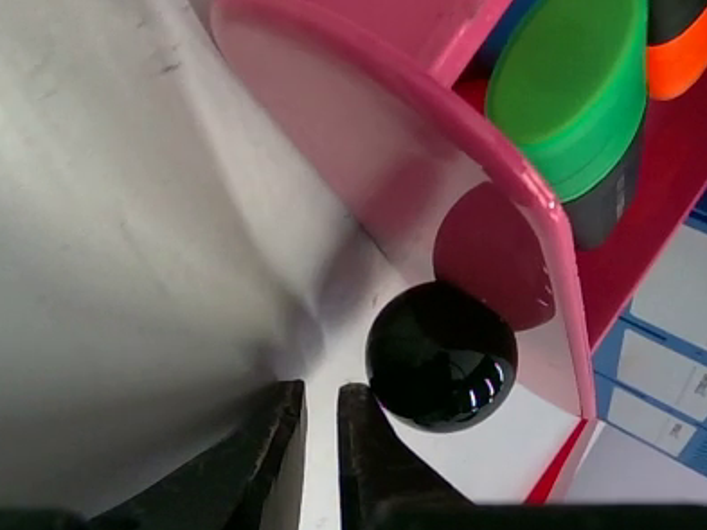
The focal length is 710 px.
**Question:** Quick sanity check: pixel [601, 182] more than 8 cm out from the camera? Format: JSON
**Answer:** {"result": true}

**Question:** Report the depth value at pixel [132, 178]. Report lengths in centimeters. Format: JSON
**Answer:** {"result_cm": 9.3}

**Question:** The green-capped highlighter seen at [569, 58] and pixel [274, 49]: which of them is farther from the lens? Format: JSON
**Answer:** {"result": "green-capped highlighter seen at [569, 58]"}

**Question:** How far into the scene is pixel [9, 313], counting from the camera? Report lengths in centimeters. Format: JSON
**Answer:** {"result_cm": 8.5}

**Question:** What's the length of the vector from pixel [105, 281] to the green-capped highlighter seen at [569, 58]? Report lengths in centimeters. Format: JSON
**Answer:** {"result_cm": 7.8}

